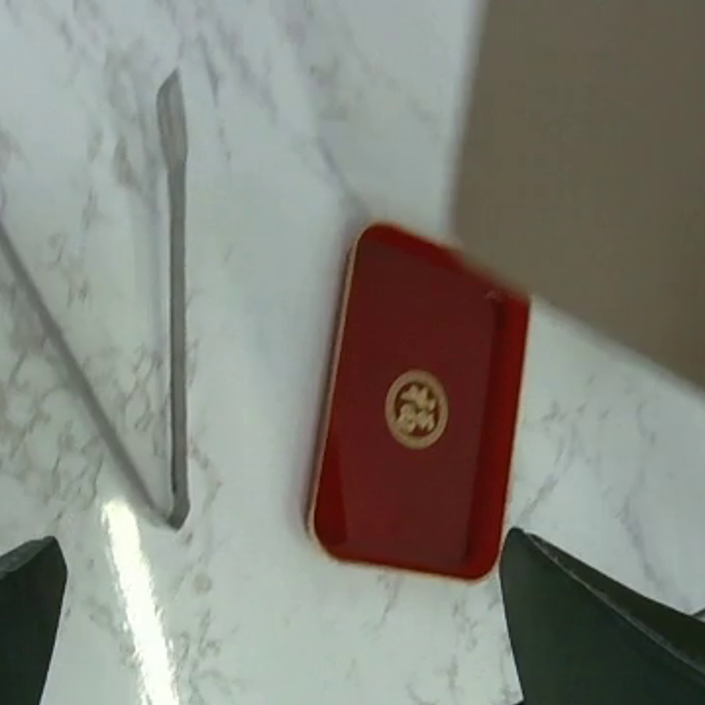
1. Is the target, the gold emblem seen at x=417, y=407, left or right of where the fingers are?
Right for the gold emblem seen at x=417, y=407.
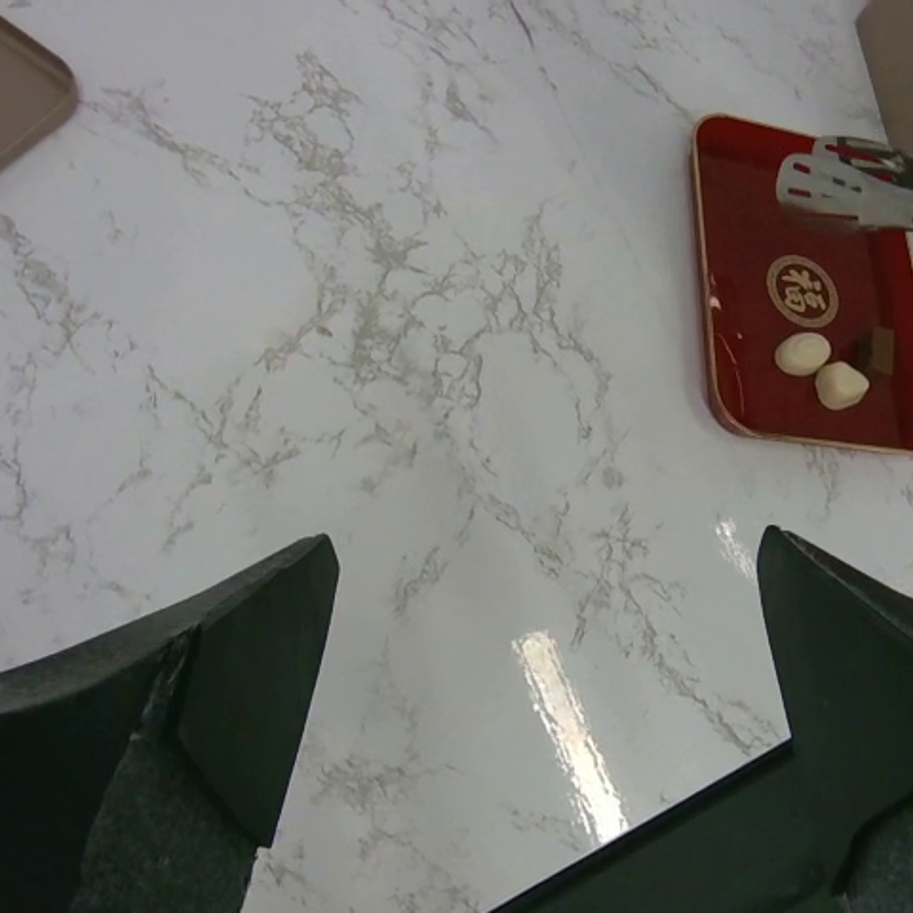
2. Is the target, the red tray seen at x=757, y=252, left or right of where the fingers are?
Right for the red tray seen at x=757, y=252.
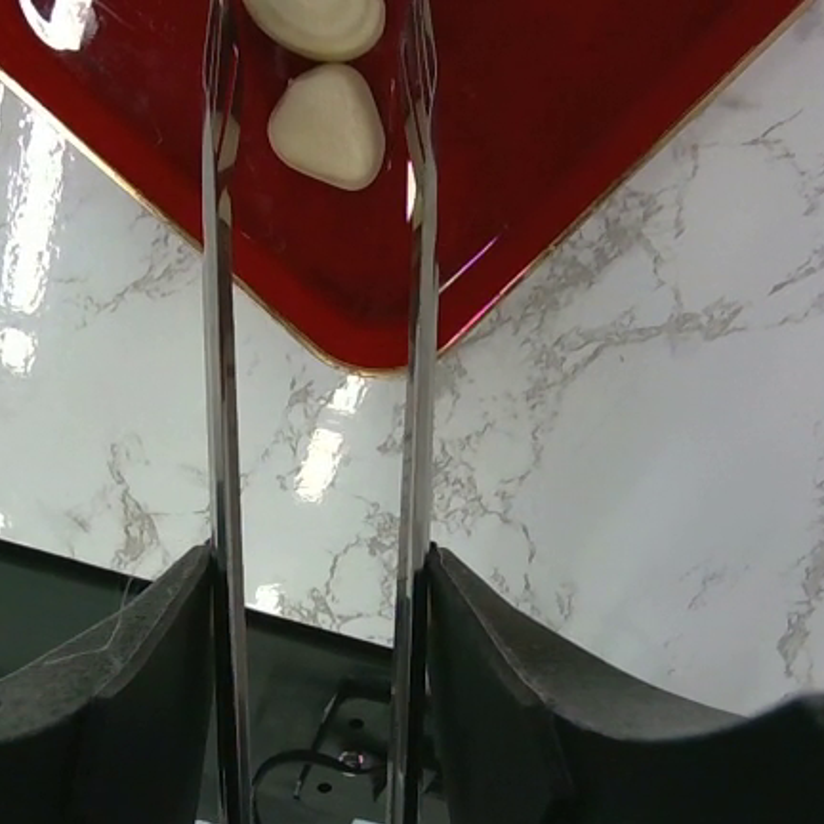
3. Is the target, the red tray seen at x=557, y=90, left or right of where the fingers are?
Right for the red tray seen at x=557, y=90.
